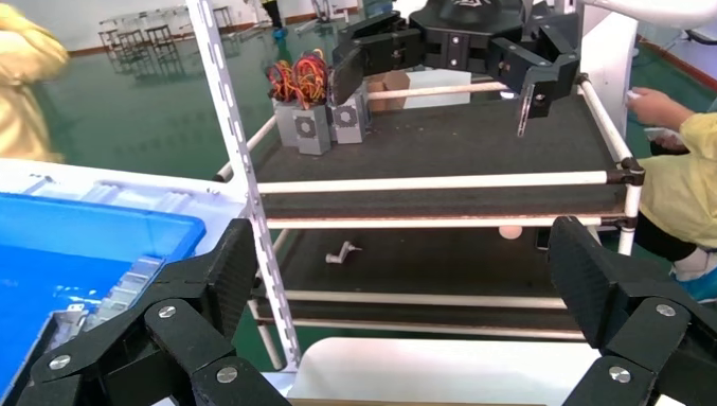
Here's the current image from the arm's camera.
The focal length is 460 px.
Query: Which is more close to camera, point (489, 236) or point (537, 186)? Tell me briefly.
Result: Between point (489, 236) and point (537, 186), the one closer to the camera is point (537, 186).
Query: Which is more close to camera, point (223, 217) or point (508, 281)? Tell me briefly.
Result: Between point (223, 217) and point (508, 281), the one closer to the camera is point (223, 217).
Query: Which is more close to camera, point (414, 83) or point (435, 353)? Tell me briefly.
Result: Between point (414, 83) and point (435, 353), the one closer to the camera is point (435, 353).
